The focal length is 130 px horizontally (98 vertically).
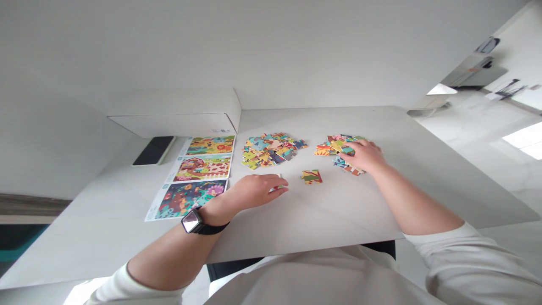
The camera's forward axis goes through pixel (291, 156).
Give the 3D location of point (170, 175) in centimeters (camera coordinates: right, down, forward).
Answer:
(-37.5, 7.7, 41.4)

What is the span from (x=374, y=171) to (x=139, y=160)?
29.68 inches

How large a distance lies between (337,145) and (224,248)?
1.603 feet

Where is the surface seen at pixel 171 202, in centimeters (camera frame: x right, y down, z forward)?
(-32.1, 16.3, 35.8)

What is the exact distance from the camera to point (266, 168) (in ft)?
1.424

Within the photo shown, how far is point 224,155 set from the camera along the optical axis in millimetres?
465

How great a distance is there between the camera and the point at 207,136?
20.63 inches

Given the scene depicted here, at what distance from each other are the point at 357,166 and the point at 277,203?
10.70 inches

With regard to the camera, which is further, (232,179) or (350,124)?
(350,124)

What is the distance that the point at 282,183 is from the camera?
12.77 inches

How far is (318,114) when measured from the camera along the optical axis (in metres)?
0.657

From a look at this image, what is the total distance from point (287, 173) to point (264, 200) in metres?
0.148

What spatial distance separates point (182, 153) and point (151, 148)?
0.134 meters

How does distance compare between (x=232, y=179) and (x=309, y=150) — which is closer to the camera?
(x=232, y=179)

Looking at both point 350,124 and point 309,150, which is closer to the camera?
point 309,150

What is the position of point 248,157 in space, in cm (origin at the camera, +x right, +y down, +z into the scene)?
(-14.1, 0.2, 43.7)

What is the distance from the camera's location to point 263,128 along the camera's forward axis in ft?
1.849

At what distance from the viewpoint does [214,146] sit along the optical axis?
1.610 ft

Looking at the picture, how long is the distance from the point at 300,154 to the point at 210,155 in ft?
1.042

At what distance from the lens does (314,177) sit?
1.359 ft

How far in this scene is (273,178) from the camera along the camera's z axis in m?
0.305
